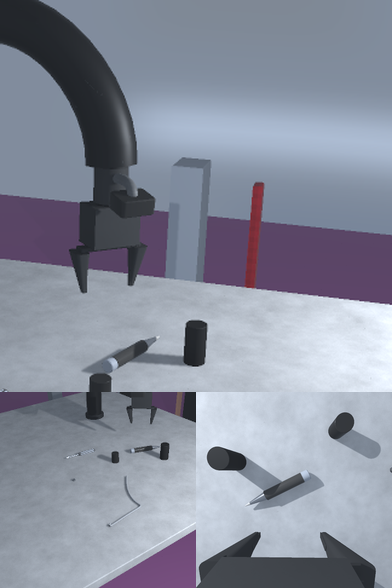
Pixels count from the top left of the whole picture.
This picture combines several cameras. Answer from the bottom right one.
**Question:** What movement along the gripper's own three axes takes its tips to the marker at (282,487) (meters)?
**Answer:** Should be 0.017 m to the left, 0.043 m up and 0.077 m forward.

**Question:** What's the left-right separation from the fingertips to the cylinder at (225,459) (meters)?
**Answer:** Maybe 0.089 m to the left.

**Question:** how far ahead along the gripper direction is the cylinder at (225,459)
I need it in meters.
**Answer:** Looks like 0.038 m.

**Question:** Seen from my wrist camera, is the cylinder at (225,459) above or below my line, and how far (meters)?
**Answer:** Move 0.086 m up.

